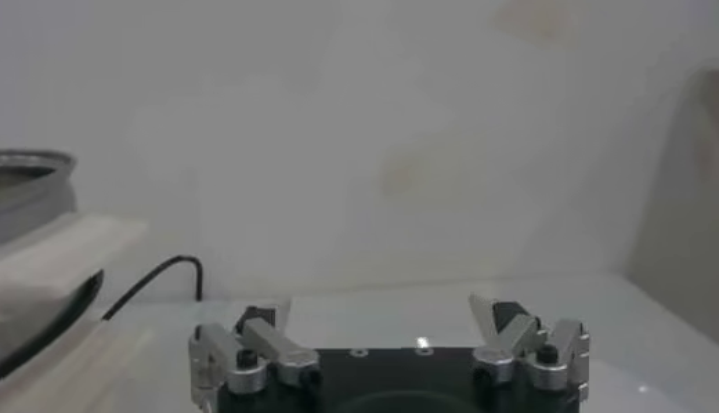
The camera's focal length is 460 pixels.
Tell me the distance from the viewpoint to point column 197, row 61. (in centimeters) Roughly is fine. About 50 cm.
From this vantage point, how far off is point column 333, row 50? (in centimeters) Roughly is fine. Somewhere near 50 cm.
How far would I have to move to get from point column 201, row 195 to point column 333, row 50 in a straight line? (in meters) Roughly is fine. It's about 0.23 m.
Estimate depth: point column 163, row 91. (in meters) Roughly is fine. Estimated at 0.50 m.
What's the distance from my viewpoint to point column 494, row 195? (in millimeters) I'd estimate 555 mm.
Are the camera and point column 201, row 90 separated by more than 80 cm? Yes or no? no
